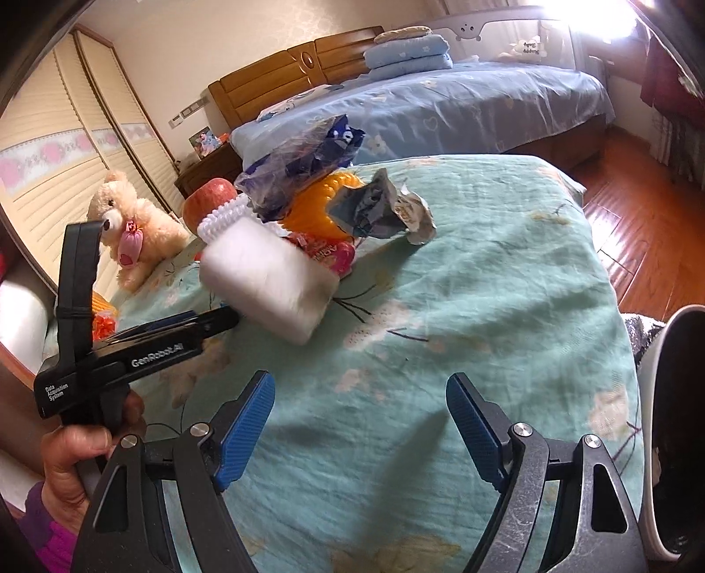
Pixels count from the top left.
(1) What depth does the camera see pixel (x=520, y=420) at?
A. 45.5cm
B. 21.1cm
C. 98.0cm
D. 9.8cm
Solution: D
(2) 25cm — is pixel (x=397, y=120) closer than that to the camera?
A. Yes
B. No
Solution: B
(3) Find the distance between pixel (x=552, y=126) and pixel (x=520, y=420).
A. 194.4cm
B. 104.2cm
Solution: B
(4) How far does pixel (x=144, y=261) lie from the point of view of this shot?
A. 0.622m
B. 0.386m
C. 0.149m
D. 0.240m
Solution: B
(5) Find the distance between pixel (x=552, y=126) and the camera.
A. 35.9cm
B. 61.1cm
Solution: B
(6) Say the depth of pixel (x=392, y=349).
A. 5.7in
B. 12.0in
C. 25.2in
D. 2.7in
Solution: A
